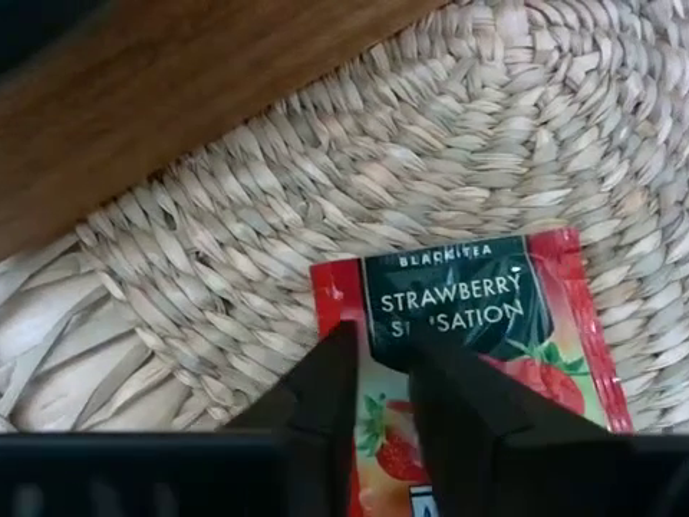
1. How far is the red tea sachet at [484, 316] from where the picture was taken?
92 mm
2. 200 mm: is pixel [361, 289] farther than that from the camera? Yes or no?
no
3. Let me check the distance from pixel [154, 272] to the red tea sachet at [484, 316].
71 mm
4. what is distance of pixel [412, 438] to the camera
88 mm
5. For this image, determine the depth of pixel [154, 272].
103 mm
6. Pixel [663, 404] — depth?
101 mm
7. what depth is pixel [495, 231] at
107 mm
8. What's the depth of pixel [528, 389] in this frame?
70 mm
